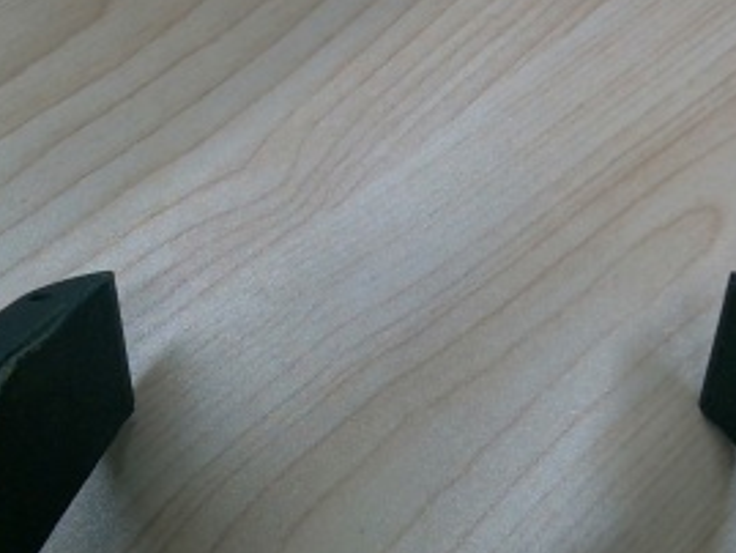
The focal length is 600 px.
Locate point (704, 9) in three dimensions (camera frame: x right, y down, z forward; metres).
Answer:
(0.091, -0.072, 0.161)

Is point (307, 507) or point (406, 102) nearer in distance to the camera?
point (307, 507)

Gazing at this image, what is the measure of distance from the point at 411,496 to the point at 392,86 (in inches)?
3.80

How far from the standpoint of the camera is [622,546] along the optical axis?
0.107 meters

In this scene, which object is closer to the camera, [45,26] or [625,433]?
[625,433]

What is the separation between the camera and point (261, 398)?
117 mm

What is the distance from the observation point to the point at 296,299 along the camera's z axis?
0.411 feet

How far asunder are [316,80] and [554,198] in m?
0.065

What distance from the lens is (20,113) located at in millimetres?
145

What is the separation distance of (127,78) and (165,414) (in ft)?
0.284

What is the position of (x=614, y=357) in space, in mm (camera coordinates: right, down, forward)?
(49, 16, 118)

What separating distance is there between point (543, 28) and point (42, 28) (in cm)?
13.1

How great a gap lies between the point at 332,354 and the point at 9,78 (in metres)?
0.109

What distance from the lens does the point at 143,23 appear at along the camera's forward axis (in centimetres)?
15.7

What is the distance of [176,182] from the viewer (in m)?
0.137

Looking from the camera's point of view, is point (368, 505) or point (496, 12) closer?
point (368, 505)

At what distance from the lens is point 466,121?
0.144 m

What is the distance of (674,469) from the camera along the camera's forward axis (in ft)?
0.368

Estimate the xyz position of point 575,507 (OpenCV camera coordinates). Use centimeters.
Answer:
(3.9, 4.3, 10.9)

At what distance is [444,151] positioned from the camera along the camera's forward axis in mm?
141

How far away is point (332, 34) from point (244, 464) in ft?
0.358
